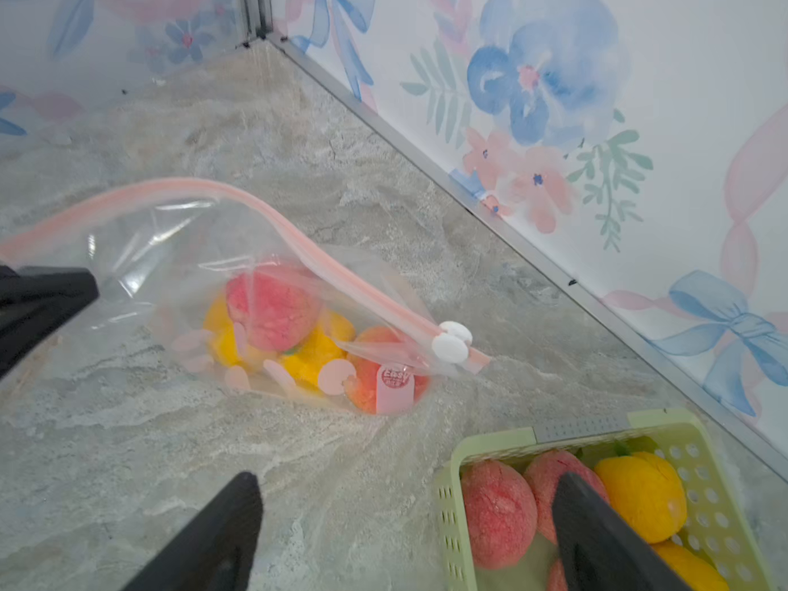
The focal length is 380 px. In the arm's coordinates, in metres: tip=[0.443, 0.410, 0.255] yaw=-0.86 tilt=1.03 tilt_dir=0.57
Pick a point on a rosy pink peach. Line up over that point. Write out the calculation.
Rosy pink peach: at (273, 308)
Going straight down, the gripper lands at: (343, 517)
Gap right in the image ≈ -0.062 m
Gap up in the image ≈ 0.103 m
Image right, in the arm's axes = (cos(yaw), sin(yaw)) = (cos(-0.86), sin(-0.86)) = (0.652, -0.758)
Image up, in the arm's axes = (-sin(yaw), cos(yaw)) = (0.758, 0.652)
Move = gap right × image right + gap up × image up = -0.062 × (0.652, -0.758) + 0.103 × (0.758, 0.652) = (0.038, 0.114) m
Target = tip + move = (0.443, 0.410) + (0.038, 0.114) = (0.481, 0.524) m
Length of the move = √(0.038² + 0.114²) = 0.120 m
Lined up to begin with (within 0.02 m)? 0.120 ≥ 0.02, so no
